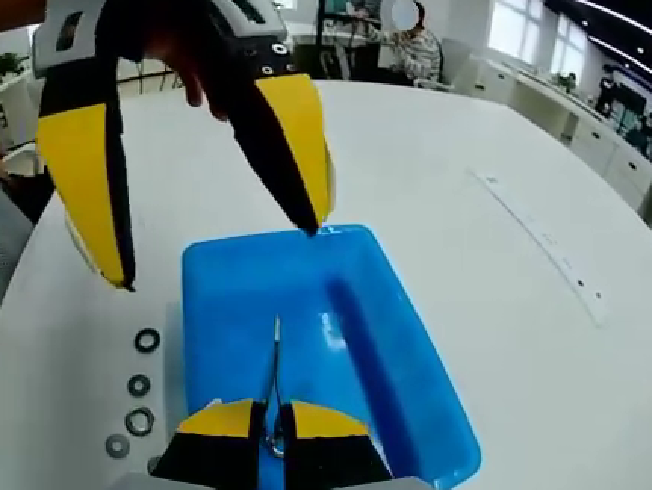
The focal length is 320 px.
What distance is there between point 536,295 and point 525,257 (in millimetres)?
55

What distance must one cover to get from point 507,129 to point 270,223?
70.0 cm

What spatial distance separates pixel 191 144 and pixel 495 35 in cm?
509.0

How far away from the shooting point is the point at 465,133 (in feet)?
1.862

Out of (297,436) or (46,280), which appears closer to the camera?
(297,436)

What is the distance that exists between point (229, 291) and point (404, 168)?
0.960 ft

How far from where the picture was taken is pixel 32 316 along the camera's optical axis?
17.1 cm

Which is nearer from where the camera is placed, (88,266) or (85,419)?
(85,419)

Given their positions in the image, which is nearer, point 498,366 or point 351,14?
point 498,366

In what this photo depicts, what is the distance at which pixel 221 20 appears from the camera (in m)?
0.090

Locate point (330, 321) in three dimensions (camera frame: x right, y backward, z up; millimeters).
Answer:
(4, -217, -53)

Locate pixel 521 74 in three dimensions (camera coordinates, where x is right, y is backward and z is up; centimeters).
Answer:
(205.7, -247.5, 171.5)

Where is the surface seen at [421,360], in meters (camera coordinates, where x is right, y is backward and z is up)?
(0.052, -0.155, -0.059)

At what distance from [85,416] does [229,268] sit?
13.8 centimetres

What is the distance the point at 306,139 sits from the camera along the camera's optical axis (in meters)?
0.089

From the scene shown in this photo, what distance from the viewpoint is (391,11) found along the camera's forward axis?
1808 mm

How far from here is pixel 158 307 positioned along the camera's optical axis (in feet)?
0.673

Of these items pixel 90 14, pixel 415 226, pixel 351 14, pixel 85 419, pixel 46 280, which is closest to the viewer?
pixel 90 14

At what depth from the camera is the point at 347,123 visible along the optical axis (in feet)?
1.656

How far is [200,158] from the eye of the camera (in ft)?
1.220

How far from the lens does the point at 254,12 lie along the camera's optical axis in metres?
0.097

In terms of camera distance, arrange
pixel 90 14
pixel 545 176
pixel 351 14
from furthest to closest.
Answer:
pixel 351 14 → pixel 545 176 → pixel 90 14

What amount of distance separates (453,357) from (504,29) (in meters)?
5.341
